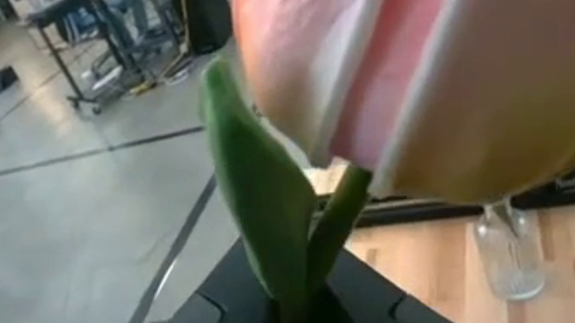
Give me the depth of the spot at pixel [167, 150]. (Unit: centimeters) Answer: Looks like 351 cm.
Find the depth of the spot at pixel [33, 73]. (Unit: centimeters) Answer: The camera is 546 cm from the spot at pixel [33, 73].
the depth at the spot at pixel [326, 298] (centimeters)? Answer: Close to 8 cm.
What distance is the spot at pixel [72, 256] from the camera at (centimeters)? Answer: The spot at pixel [72, 256] sits about 273 cm away.
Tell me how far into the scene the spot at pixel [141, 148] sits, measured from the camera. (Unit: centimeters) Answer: The camera is 367 cm from the spot at pixel [141, 148].
